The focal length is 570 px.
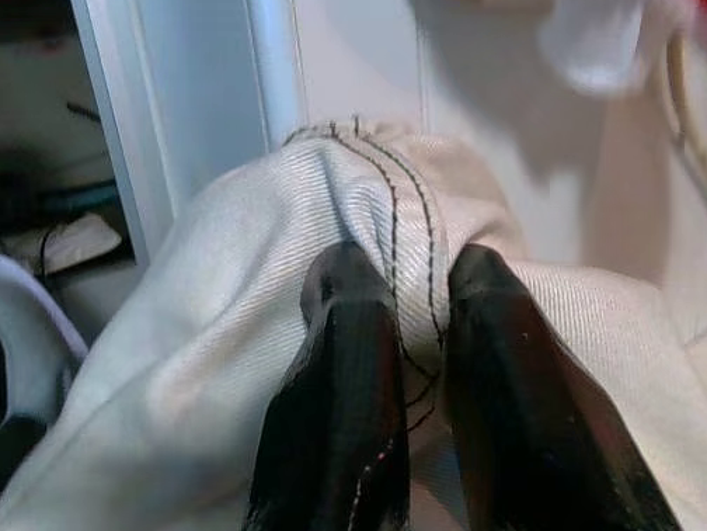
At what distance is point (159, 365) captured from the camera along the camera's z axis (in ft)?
0.349

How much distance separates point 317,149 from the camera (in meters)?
0.114

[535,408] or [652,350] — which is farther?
[652,350]

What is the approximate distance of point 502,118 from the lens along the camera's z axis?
0.239m

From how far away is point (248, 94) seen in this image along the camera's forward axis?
0.657 ft

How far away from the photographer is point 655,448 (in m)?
0.106

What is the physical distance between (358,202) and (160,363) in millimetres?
47

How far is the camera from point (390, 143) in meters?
0.125

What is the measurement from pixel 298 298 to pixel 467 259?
0.033 metres

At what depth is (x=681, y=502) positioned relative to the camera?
0.103m

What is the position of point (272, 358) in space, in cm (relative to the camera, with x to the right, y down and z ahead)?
(-1.5, 1.7, 10.4)

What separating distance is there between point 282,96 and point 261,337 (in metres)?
0.106

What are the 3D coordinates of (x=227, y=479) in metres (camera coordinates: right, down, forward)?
(-0.023, 0.039, 0.107)

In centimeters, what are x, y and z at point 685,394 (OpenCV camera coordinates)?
(6.3, 2.4, 10.7)

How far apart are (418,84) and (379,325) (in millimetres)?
161

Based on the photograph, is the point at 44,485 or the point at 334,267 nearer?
the point at 334,267

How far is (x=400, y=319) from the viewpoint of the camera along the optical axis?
0.285 feet

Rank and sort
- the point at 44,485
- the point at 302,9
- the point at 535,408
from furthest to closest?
the point at 302,9 > the point at 44,485 > the point at 535,408

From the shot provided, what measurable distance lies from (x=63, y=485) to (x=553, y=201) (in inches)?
9.18

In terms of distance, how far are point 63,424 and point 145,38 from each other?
20.7cm

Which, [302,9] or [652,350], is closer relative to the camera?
[652,350]

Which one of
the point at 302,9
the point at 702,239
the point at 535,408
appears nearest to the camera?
the point at 535,408

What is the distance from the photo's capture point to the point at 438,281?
86mm
